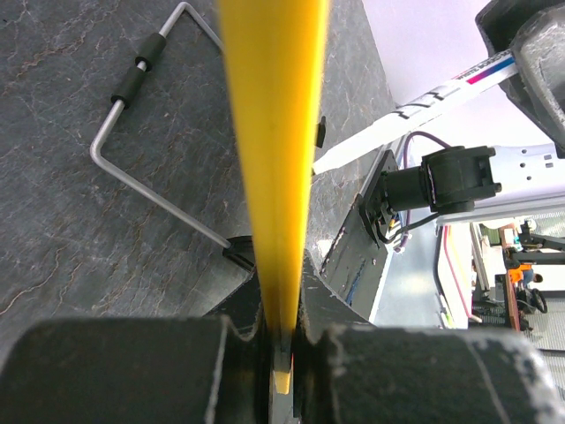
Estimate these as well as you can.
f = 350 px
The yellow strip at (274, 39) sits one hundred twenty millimetres from the gripper's fingertips.
